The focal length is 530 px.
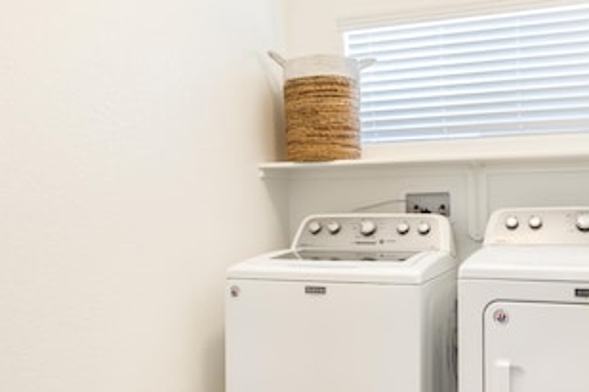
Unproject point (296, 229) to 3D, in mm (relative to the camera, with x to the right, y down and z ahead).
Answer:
(24, 161, 2543)

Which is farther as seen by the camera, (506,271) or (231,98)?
(231,98)

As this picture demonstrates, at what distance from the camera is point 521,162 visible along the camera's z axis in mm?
2051

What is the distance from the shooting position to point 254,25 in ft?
7.48

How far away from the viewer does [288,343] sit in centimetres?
164

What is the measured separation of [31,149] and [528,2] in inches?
74.1

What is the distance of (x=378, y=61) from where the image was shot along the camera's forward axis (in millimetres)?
2443

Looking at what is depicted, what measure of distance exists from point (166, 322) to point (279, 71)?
1259mm

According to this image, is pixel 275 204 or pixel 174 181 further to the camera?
pixel 275 204

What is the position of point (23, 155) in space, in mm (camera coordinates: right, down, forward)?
(-623, -94, 1352)

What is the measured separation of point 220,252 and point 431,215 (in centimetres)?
81

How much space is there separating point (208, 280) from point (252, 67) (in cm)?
90

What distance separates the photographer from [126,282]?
161cm

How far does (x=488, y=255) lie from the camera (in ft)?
5.28

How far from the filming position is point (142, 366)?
1646 millimetres

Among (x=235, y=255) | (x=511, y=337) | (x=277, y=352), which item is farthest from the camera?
(x=235, y=255)

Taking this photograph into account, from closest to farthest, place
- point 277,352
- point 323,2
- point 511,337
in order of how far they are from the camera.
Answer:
point 511,337 < point 277,352 < point 323,2

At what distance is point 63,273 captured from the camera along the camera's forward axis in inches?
56.4

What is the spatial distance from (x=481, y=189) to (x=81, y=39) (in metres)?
1.52

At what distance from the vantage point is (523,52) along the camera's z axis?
84.8 inches

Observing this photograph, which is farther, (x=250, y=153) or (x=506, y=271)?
(x=250, y=153)

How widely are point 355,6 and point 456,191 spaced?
0.97 m

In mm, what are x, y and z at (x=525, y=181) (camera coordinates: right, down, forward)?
(944, -57, 2063)
